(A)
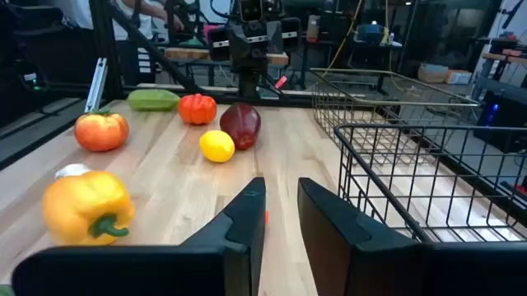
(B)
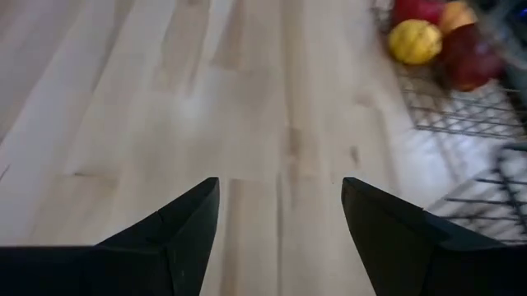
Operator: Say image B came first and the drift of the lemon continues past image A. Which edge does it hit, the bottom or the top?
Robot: The bottom.
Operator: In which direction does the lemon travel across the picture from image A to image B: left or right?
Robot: Right.
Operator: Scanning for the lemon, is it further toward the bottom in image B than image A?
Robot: No.
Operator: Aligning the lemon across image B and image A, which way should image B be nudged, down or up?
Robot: Down.
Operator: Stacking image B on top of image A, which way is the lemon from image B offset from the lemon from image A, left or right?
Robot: Right.
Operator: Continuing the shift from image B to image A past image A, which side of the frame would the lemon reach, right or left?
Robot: Left.
